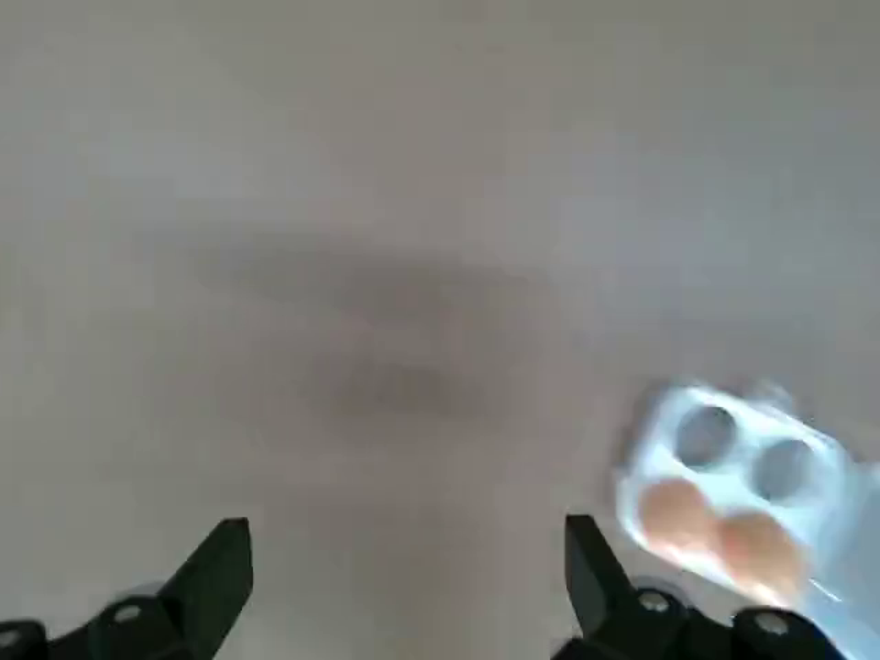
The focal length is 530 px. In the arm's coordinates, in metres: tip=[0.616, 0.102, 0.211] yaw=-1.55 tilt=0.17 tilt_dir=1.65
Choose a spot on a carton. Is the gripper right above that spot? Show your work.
Carton: pixel (736, 494)
Spot straight below the gripper: (481, 374)
Gap right in the image ≈ 0.153 m
Gap up in the image ≈ -0.061 m
Image right, in the arm's axes = (cos(yaw), sin(yaw)) = (cos(-1.55), sin(-1.55)) = (0.021, -1.000)
Image up, in the arm's axes = (-sin(yaw), cos(yaw)) = (1.000, 0.021)
Move = gap right × image right + gap up × image up = 0.153 × (0.021, -1.000) + (-0.061) × (1.000, 0.021) = (-0.058, -0.154) m
Goal = tip + move = (0.616, 0.102) + (-0.058, -0.154) = (0.558, -0.052) m
Distance to move = √((-0.058)² + (-0.154)²) = 0.165 m
Lined up (within 0.02 m)? 0.165 ≥ 0.02, so no
